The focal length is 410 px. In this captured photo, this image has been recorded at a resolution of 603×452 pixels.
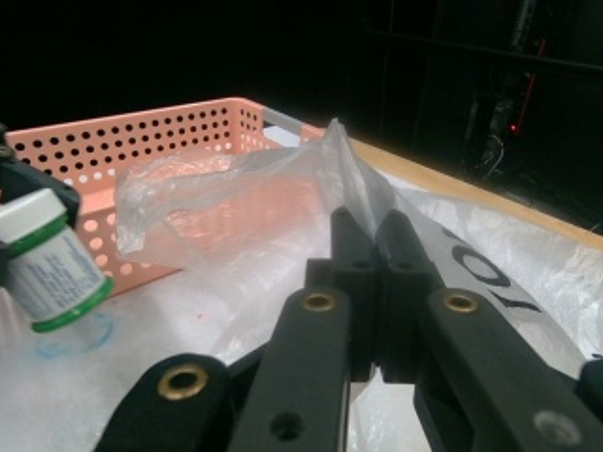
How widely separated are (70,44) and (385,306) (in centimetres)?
92.1

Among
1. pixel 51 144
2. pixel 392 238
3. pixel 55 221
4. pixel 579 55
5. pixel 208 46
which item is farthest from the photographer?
pixel 579 55

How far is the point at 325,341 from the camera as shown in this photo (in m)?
0.06

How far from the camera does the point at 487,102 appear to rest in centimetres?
181.1

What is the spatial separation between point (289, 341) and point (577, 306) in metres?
0.32

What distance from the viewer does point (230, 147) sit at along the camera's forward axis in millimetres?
576

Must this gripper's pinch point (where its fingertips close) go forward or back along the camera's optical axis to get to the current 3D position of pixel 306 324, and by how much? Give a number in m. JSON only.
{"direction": "back", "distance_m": 0.045}

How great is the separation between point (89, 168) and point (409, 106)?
1.34m

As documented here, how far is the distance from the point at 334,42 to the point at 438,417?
4.848 feet

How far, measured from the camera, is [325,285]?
0.08 meters

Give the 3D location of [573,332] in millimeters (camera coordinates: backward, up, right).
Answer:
(-278, -77, 195)

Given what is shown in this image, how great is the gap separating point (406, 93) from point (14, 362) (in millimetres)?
1526

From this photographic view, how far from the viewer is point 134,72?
2.962ft

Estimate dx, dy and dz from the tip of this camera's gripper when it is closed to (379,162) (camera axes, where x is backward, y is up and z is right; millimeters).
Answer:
(-505, 102, 102)

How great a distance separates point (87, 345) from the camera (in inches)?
11.55

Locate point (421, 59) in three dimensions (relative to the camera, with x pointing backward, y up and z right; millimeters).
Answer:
(-1506, 627, 451)

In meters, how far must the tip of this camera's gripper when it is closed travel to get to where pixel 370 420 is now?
0.16

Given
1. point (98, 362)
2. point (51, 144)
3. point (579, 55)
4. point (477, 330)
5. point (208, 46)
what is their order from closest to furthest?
point (477, 330) < point (98, 362) < point (51, 144) < point (208, 46) < point (579, 55)

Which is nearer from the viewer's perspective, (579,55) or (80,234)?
(80,234)

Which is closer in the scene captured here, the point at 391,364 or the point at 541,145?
the point at 391,364

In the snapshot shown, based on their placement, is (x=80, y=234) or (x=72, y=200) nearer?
(x=72, y=200)

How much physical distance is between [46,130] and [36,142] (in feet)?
0.06

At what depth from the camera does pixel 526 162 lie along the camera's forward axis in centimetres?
184.1

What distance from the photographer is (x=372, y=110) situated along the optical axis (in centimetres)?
154.2

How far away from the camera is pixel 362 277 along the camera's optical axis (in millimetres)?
80

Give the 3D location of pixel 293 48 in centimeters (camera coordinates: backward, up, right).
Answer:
(-125.2, 54.4, -2.3)

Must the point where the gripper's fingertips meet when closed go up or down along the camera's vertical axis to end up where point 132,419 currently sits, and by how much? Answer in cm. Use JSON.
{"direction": "down", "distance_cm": 1.8}
